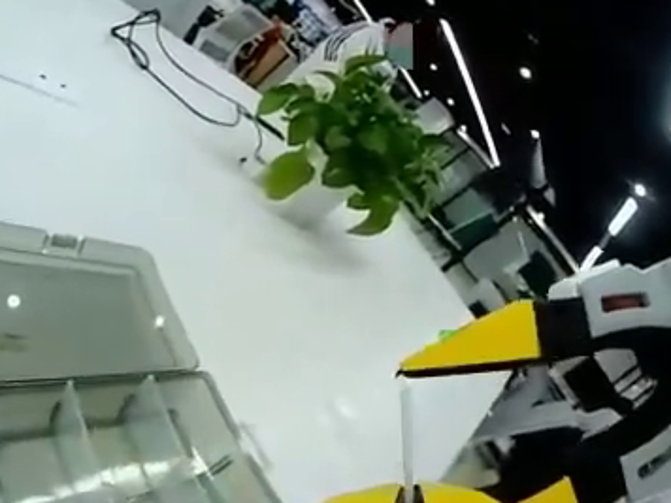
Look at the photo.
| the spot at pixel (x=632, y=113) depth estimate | 2.82m |
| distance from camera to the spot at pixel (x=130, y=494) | 0.18m |
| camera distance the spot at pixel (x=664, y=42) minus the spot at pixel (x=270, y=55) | -2.37m |
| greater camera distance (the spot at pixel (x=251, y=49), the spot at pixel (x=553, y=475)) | The spot at pixel (x=251, y=49) |
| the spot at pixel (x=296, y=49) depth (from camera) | 4.53m |
